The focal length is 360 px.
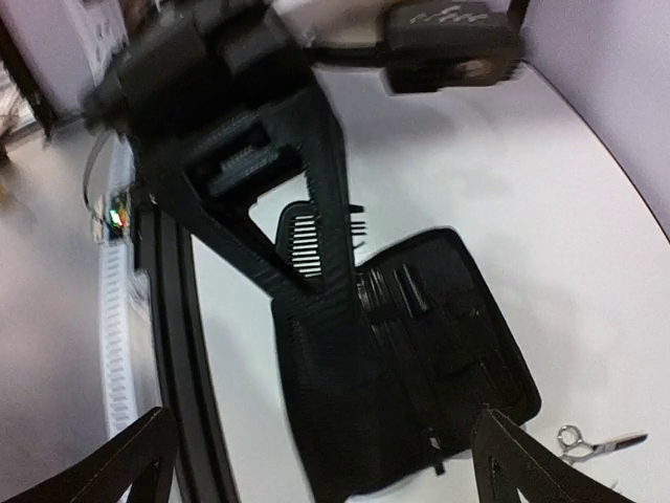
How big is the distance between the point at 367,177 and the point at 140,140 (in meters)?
0.377

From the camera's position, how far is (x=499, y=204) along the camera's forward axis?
17.07 inches

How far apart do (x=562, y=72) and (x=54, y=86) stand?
102.7 centimetres

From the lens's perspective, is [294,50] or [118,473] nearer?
[118,473]

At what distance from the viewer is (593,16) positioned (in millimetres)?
448

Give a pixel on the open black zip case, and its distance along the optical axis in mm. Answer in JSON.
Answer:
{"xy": [419, 346], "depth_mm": 333}

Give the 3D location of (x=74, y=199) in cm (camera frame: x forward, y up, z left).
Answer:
(45.2, 8.0, 38.2)

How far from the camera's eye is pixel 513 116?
52.7 cm

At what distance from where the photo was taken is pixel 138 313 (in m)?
0.366

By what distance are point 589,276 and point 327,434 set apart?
0.378 metres

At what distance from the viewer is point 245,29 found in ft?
0.272

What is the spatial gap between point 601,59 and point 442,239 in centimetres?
54.7

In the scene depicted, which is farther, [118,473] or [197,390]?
[197,390]

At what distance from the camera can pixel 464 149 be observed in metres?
0.482

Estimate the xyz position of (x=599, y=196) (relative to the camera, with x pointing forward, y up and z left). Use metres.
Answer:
(0.446, 0.087, -0.430)

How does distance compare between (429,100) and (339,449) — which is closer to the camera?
(339,449)

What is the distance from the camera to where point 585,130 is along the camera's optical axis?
52.8 centimetres

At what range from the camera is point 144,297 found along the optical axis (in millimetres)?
376
